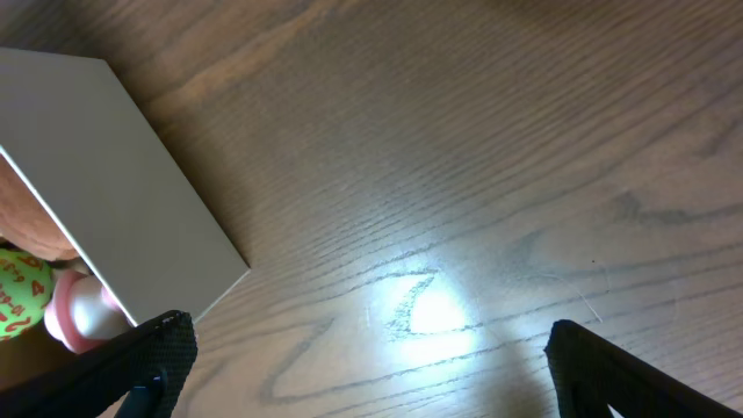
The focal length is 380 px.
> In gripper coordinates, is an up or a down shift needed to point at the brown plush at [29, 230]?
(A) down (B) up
(A) down
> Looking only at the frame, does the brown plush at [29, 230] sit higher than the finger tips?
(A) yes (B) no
(A) yes
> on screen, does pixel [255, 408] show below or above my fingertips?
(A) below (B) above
(A) below
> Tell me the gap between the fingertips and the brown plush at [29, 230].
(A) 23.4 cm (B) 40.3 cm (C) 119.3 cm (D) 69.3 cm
(A) 23.4 cm
